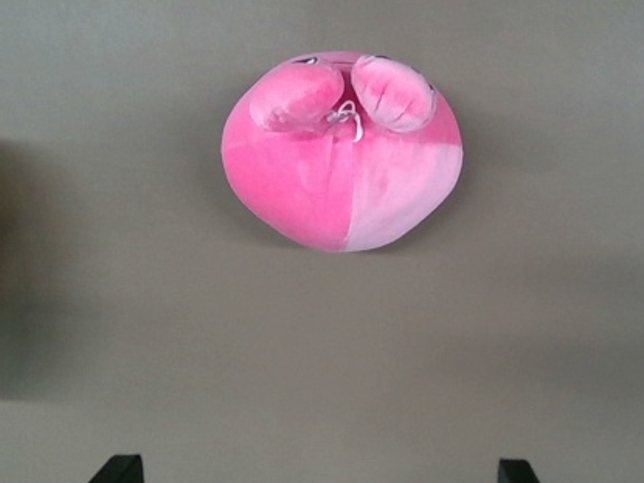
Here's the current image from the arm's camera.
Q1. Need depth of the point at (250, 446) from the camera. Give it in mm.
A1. approximately 618 mm

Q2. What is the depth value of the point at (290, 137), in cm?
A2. approximately 39.7 cm

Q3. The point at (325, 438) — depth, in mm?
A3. approximately 607 mm

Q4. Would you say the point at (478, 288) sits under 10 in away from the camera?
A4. no

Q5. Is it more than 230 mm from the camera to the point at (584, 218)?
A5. yes

